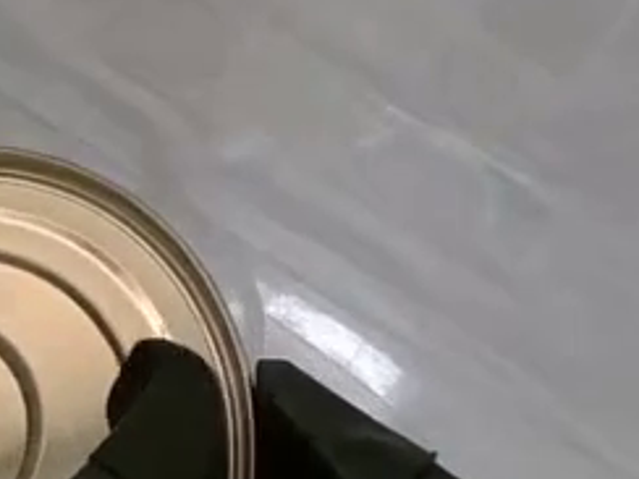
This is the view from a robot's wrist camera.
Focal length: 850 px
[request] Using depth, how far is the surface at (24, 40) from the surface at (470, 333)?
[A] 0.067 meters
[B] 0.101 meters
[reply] B
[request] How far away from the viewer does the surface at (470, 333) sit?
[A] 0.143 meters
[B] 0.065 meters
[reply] A
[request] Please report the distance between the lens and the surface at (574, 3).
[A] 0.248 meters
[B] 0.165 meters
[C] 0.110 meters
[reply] B
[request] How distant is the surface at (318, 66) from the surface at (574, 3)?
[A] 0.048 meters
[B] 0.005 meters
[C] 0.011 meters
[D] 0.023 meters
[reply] A
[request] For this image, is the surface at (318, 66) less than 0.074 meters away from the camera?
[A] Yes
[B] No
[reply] B
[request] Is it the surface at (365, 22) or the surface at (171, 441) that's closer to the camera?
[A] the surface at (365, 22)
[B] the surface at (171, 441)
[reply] B
